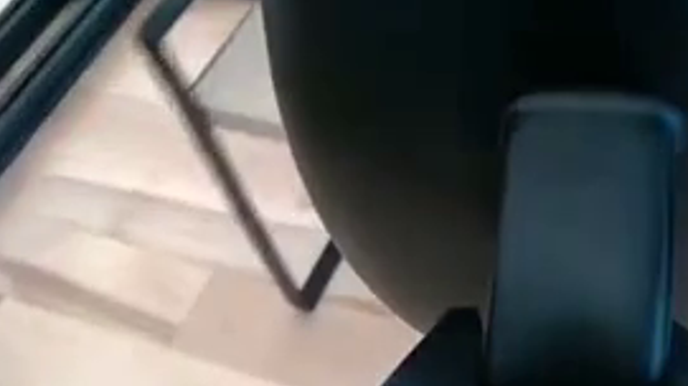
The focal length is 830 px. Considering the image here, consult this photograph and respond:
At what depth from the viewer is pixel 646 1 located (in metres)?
0.08

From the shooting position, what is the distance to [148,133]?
51.7 cm

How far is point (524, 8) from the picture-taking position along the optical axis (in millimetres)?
87

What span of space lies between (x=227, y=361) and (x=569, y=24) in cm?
34.3

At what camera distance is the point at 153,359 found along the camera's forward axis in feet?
1.37

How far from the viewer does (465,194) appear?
0.10 meters

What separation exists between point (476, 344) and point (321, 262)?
0.34 meters

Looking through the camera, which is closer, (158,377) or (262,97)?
(262,97)

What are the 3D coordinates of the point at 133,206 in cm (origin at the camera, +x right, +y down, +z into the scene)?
(-11.5, 0.8, 48.2)

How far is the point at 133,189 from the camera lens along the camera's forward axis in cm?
49.1

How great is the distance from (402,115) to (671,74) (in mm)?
33

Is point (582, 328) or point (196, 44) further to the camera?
point (196, 44)

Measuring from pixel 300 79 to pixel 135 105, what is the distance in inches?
17.17

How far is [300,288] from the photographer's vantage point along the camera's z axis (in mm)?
419

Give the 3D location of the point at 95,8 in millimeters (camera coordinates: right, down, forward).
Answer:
(-161, -121, 573)

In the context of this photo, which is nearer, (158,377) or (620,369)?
(620,369)

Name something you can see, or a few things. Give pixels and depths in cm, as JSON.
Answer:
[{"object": "green-inside mug", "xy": [597, 29], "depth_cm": 8.6}]

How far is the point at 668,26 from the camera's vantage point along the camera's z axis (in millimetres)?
85
